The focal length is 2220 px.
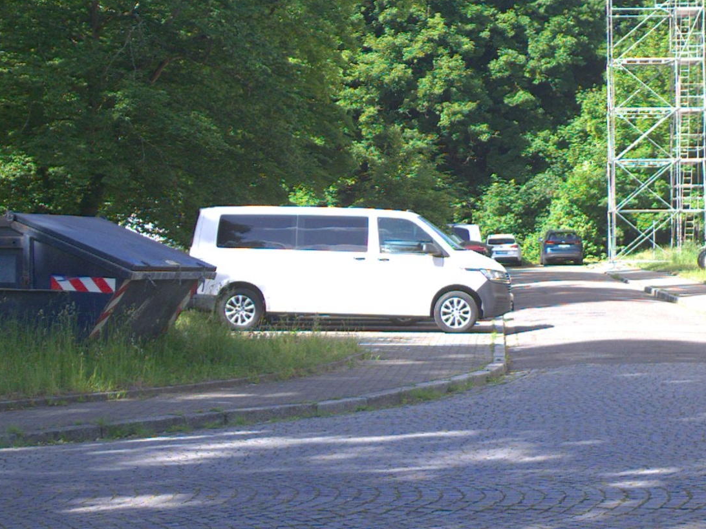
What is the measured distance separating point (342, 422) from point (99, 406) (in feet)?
8.08

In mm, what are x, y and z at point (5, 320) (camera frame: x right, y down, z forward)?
(-3353, 531, 21422)

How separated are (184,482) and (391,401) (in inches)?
316

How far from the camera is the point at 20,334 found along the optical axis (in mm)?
21094

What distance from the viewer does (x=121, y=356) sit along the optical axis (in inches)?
830

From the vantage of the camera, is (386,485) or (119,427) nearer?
(386,485)

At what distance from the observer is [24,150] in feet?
166

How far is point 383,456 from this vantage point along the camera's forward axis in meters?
14.9

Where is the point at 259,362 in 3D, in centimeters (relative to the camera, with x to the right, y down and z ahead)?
(-96, 100, 2264)

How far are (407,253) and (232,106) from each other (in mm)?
19085

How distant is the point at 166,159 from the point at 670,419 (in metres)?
34.8

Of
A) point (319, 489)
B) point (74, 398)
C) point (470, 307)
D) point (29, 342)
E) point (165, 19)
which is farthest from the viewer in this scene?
point (165, 19)

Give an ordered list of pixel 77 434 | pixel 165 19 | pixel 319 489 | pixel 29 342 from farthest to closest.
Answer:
pixel 165 19 > pixel 29 342 > pixel 77 434 > pixel 319 489

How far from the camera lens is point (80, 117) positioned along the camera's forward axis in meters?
56.5

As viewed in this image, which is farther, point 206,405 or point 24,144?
point 24,144

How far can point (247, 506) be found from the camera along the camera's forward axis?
11.8 metres

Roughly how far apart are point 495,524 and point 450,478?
6.25 feet

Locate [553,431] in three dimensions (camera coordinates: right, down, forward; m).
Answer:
(1.51, 1.25, 16.76)

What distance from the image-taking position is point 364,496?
12.3 metres

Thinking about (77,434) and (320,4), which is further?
(320,4)

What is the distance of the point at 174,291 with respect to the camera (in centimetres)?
2215

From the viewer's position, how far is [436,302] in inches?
1370

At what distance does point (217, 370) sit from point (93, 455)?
256 inches
